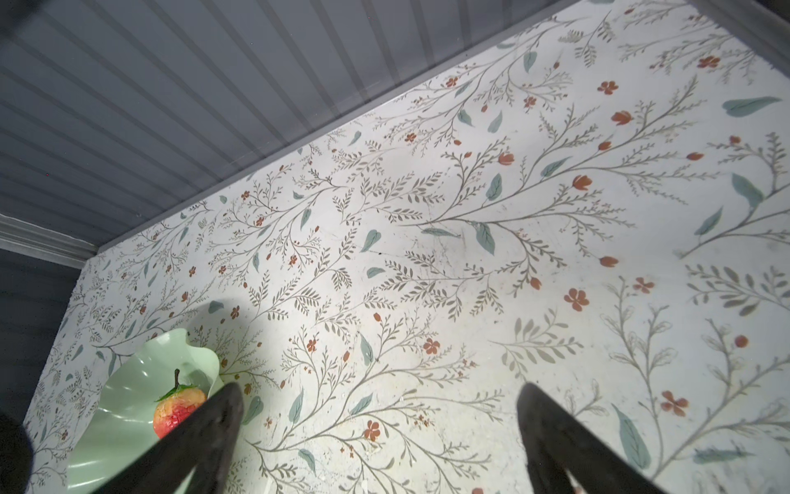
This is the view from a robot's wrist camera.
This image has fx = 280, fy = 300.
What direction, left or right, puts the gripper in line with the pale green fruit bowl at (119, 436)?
Pretty sure it's left.
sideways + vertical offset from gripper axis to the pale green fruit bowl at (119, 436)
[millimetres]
Move 312 millimetres left and 261 millimetres down.
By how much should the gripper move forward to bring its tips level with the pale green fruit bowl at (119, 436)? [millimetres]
Estimated 140 millimetres.
